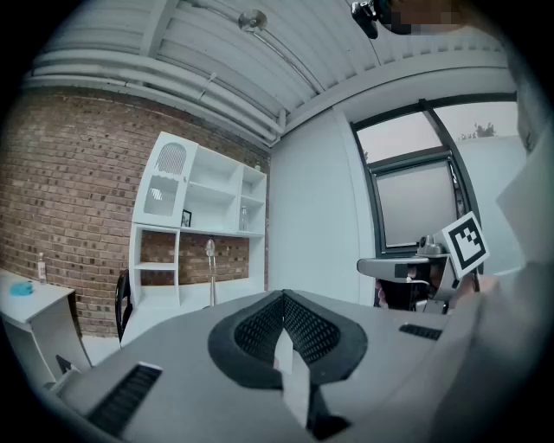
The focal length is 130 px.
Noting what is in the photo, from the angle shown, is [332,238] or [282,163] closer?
[332,238]

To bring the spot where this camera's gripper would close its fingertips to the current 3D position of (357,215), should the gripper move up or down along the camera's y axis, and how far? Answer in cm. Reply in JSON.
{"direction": "up", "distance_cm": 11.8}

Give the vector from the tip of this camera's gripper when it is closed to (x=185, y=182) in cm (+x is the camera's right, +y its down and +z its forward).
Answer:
(-63.4, -32.4, 63.2)

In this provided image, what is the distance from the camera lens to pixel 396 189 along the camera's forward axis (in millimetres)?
936

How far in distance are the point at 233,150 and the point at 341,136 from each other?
47.69 inches

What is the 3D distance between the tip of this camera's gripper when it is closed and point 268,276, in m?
1.54

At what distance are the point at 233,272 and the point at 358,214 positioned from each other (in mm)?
1257

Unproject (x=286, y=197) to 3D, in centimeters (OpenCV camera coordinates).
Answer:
(7.8, -30.0, 149.7)

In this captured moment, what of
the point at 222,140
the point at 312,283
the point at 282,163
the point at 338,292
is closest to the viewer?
the point at 338,292

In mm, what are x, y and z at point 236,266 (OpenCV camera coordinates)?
(-438, 449, 1268)

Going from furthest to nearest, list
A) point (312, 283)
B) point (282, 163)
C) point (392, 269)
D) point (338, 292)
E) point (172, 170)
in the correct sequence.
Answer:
1. point (282, 163)
2. point (312, 283)
3. point (338, 292)
4. point (172, 170)
5. point (392, 269)

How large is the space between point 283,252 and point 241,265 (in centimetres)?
47.7

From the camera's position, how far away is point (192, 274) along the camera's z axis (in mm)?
955

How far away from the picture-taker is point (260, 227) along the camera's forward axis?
1208 mm

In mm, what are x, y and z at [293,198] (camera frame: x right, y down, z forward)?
(151, -276, 1422)

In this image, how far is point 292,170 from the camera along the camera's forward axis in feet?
4.87

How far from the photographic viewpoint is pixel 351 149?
999 mm

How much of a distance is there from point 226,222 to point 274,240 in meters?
0.63

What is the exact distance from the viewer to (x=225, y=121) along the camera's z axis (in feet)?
3.99

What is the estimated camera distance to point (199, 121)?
1.10m

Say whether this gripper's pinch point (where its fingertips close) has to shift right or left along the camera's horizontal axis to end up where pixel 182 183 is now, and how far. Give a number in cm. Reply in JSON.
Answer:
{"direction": "left", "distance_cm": 64.9}

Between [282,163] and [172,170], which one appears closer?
[172,170]

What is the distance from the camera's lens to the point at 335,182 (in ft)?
3.58

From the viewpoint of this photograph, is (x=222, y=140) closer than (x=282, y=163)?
Yes

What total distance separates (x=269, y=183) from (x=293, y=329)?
178.9cm

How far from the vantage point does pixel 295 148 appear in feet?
4.92

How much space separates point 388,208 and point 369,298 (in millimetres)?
785
